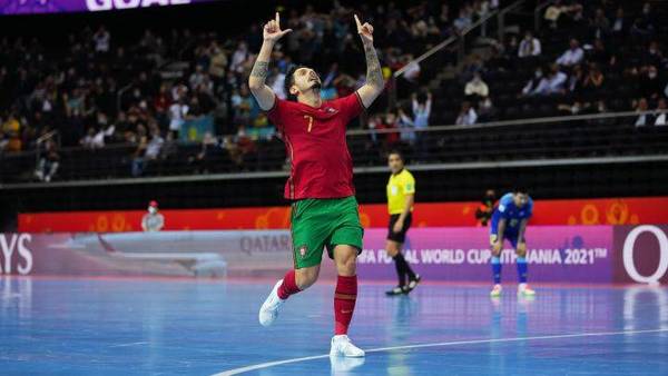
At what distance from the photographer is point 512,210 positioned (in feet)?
63.1

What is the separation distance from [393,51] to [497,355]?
2214 cm

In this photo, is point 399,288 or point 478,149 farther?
point 478,149

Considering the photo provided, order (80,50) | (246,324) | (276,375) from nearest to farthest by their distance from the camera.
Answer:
1. (276,375)
2. (246,324)
3. (80,50)

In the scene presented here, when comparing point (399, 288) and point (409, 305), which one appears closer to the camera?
point (409, 305)

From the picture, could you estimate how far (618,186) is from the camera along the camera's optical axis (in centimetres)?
2441

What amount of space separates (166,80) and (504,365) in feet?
96.9

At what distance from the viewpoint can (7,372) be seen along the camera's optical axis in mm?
7891

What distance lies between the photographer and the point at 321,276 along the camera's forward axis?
2542 cm

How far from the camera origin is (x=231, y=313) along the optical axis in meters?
14.2

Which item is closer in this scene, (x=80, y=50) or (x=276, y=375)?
(x=276, y=375)

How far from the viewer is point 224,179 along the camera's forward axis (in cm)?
3038

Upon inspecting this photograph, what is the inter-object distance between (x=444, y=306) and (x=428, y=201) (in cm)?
1195

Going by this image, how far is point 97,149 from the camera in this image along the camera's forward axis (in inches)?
1289

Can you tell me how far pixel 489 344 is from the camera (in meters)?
9.68

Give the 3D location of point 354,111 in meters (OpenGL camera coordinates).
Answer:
(0.17, 0.64, -9.46)

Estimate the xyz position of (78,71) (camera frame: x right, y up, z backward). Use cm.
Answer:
(-866, 394, -3825)

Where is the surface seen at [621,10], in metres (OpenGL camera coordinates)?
(6.85, 4.23, -26.88)

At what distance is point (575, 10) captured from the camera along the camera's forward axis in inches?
1115

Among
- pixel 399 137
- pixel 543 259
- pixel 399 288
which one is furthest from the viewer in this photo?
pixel 399 137

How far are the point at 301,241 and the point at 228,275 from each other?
1817 centimetres

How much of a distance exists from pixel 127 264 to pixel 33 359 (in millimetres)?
20335

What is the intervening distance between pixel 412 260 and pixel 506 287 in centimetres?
375
